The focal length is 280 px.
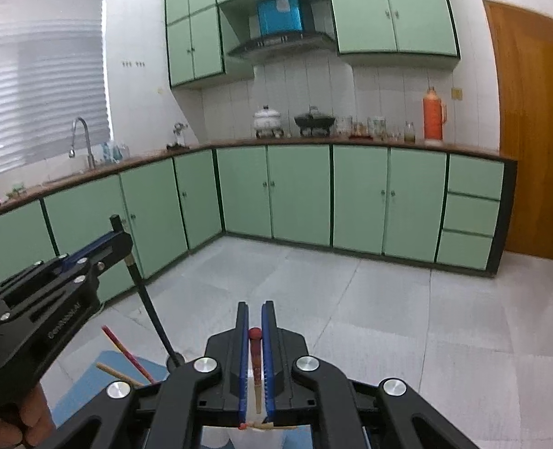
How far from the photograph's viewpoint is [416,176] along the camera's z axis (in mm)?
1526

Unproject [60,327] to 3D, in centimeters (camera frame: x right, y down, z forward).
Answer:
(-8.9, 4.2, 8.5)

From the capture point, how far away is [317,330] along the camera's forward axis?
1.251 meters

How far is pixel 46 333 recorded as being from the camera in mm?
77

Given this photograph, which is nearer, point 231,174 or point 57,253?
point 57,253

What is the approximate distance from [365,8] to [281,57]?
0.935 meters

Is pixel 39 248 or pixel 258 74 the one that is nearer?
pixel 39 248

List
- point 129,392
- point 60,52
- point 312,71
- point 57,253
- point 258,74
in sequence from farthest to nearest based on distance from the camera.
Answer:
point 258,74
point 312,71
point 60,52
point 57,253
point 129,392

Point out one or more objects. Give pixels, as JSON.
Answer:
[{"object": "black chopstick", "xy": [151, 310]}, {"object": "red chopstick", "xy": [255, 365]}]

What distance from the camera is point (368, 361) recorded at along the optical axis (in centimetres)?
103.2

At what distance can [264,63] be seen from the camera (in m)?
2.263

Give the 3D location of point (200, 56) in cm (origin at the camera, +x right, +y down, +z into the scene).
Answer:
(-61.0, -144.3, 201.1)

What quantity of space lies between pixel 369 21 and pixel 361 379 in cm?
196.4

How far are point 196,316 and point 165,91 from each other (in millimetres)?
2017

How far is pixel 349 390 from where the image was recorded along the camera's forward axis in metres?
0.067

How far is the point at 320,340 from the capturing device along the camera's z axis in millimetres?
1184

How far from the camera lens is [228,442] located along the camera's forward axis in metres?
0.309

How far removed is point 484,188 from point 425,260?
61.9 cm
